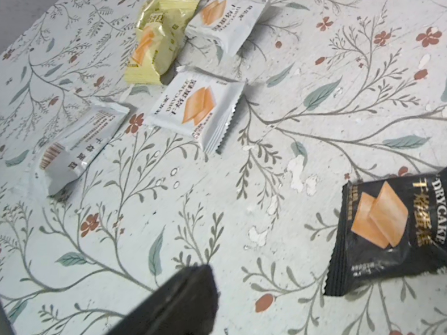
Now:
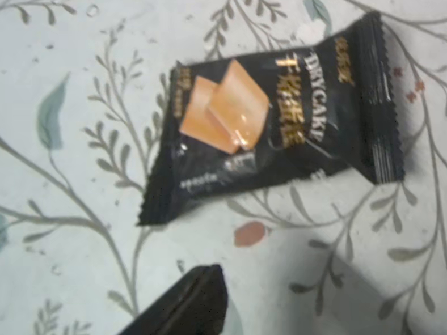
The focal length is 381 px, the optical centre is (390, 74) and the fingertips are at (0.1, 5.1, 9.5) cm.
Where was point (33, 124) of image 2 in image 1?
[146, 262]
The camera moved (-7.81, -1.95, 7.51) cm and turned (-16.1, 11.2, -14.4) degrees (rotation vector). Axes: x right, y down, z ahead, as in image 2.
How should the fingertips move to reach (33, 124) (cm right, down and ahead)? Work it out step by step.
Match in image 1: (146, 262)
Lens distortion: small, but non-square pixels can throw off triangulation
Depth ≈ 14.5 cm
Right of the camera = (x − centre x) × depth ÷ focal length = (33 − 390) × 14.5 ÷ 381 = -13.6 cm
Down from the camera = (y − centre y) × depth ÷ focal length = (124 − 74) × 14.5 ÷ 381 = 1.9 cm
Offset = (right, down, depth) − fingertips = (-13.6, 1.9, 14.5) − (0.1, 5.1, 9.5) = (-13.7, -3.2, 5.0) cm
If I closed now, would that point be between the fingertips? no
